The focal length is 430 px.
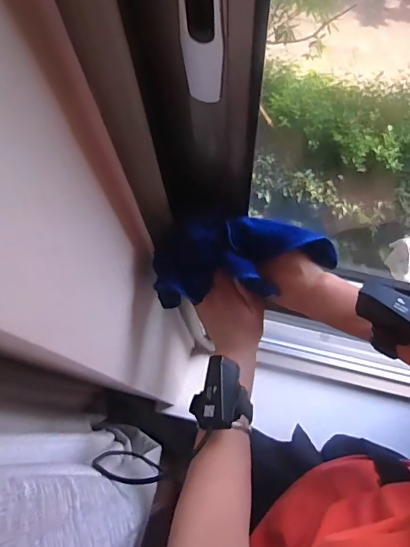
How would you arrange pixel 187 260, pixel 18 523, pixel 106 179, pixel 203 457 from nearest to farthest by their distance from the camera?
pixel 18 523 < pixel 106 179 < pixel 203 457 < pixel 187 260

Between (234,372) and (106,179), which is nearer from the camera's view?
(106,179)

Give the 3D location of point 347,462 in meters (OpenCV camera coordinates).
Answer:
(0.158, 0.208, 0.469)

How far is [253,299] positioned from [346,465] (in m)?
0.209

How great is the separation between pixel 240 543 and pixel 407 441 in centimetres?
97.0

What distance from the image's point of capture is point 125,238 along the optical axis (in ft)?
1.418

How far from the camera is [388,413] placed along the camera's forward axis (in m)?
1.178

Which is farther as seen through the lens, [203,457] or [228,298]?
[228,298]

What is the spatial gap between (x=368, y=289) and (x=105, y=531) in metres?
0.284

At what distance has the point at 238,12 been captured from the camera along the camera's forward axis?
23.6 cm

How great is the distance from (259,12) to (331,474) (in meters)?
0.444

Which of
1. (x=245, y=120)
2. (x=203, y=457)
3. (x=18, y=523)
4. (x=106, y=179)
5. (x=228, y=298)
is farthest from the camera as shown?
(x=228, y=298)

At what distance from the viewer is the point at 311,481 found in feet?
1.549

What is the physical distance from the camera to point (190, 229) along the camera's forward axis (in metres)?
0.445

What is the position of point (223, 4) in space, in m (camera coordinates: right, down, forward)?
(0.010, -0.150, 0.234)

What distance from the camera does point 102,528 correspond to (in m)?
0.306

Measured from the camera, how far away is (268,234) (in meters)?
0.466

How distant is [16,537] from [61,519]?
0.218ft

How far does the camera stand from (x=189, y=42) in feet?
0.869

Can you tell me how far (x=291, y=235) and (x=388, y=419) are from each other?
0.943 m

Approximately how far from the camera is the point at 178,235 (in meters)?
0.447

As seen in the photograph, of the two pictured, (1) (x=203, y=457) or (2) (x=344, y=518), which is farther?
(1) (x=203, y=457)

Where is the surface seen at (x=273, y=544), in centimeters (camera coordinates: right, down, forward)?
(6.9, 26.8, 43.2)
